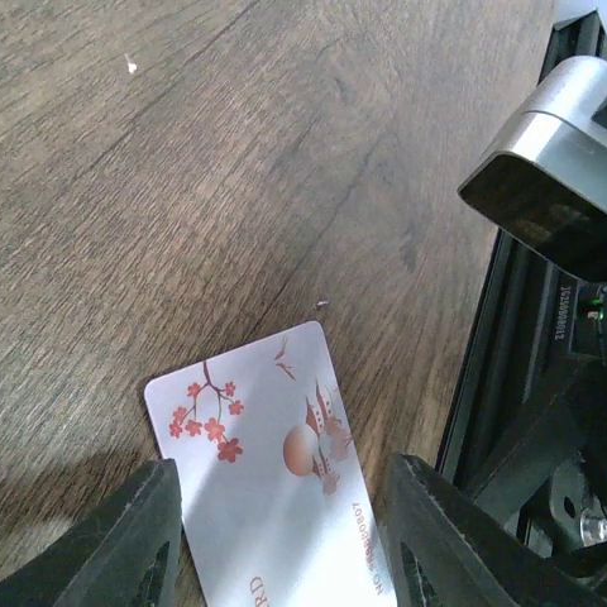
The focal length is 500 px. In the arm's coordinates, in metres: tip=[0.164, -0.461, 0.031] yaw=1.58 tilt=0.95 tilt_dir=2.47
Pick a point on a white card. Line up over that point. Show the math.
White card: at (252, 423)
Going straight down, the gripper lands at: (222, 481)
Error right in the picture ≈ 0.008 m
Error up in the picture ≈ 0.013 m
Picture right, in the arm's axes = (cos(yaw), sin(yaw)) = (cos(1.58), sin(1.58)) = (-0.009, 1.000)
Picture up, in the arm's axes = (-sin(yaw), cos(yaw)) = (-1.000, -0.009)
Move = error right · picture right + error up · picture up = 0.008 · (-0.009, 1.000) + 0.013 · (-1.000, -0.009) = (-0.013, 0.008) m
New position = tip + move = (0.164, -0.461) + (-0.013, 0.008) = (0.151, -0.453) m
Length of the move = √((-0.013)² + 0.008²) = 0.015 m
Already lined up (within 0.02 m)? 0.015 < 0.02, so yes
